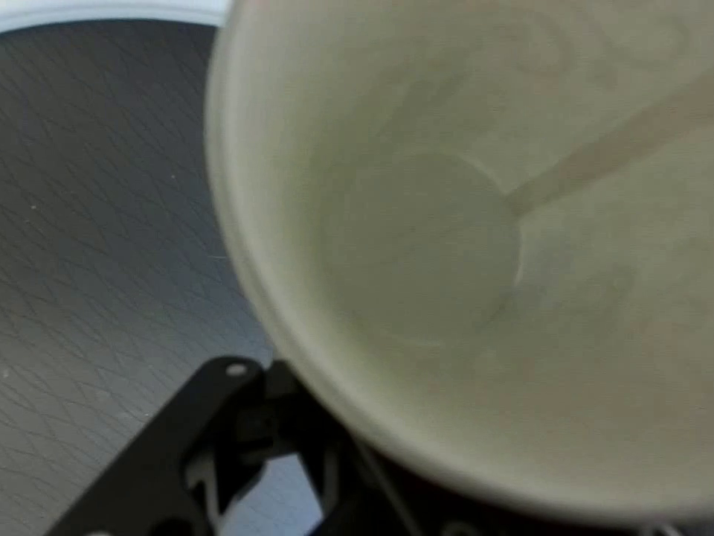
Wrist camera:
Prompt: If you stretched a string from the spot at (142, 502) straight to the cup located at (439, 246), how long would it be, in metres? Number only.
Response: 0.111

Prompt: How far does the cup located at (439, 246) lie from the point of view of this shot, in metres? Number only.
Response: 0.164

Prompt: What's the distance to the spot at (80, 191) from the camera position, in metres? Number only.
Response: 0.222

